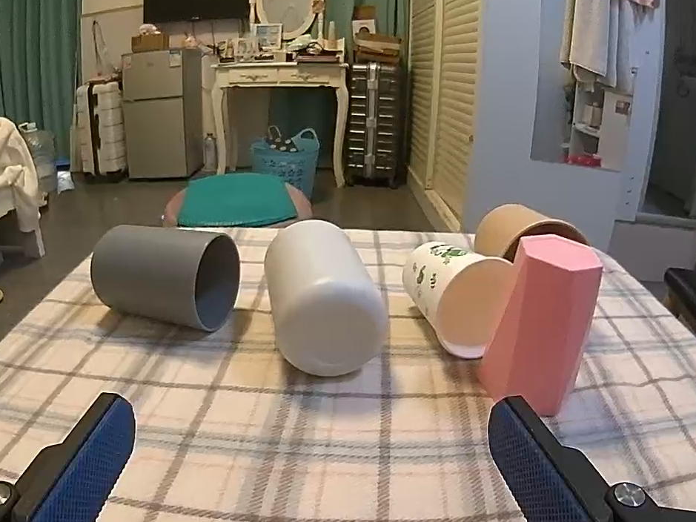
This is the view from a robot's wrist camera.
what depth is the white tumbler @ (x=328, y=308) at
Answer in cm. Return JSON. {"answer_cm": 25.5}
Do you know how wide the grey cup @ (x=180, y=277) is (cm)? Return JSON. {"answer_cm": 6.4}
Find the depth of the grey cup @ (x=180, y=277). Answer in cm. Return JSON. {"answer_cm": 29.3}
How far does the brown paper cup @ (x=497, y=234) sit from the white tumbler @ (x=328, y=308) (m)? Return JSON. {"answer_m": 0.166}
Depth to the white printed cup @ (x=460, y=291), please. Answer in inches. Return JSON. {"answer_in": 10.9}
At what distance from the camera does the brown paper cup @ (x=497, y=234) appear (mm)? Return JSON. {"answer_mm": 336}
